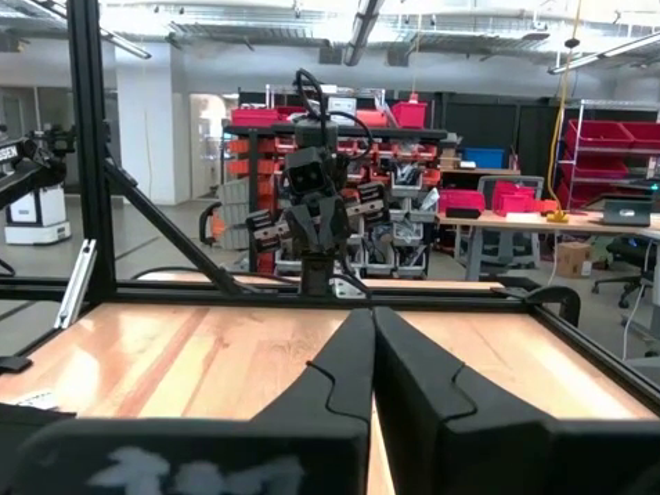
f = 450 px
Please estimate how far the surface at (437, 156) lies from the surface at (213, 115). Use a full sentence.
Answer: The surface at (213, 115) lies at a distance from the surface at (437, 156) of about 3.56 m.
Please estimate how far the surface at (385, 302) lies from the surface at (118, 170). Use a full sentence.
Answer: The distance from the surface at (385, 302) to the surface at (118, 170) is 0.48 m.
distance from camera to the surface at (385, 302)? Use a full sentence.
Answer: Measured from the camera, the surface at (385, 302) is 0.76 m away.
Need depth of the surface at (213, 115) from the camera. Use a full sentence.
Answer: The camera's distance to the surface at (213, 115) comes out to 5.15 m.
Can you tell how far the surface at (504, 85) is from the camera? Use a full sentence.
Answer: The camera sees the surface at (504, 85) at a depth of 4.81 m.
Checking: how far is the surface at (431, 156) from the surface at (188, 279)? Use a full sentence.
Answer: As the crow flies, the surface at (431, 156) to the surface at (188, 279) is 1.73 m.
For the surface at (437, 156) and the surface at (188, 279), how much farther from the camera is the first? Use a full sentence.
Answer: The extra depth of the surface at (437, 156) over the surface at (188, 279) is 1.50 m.
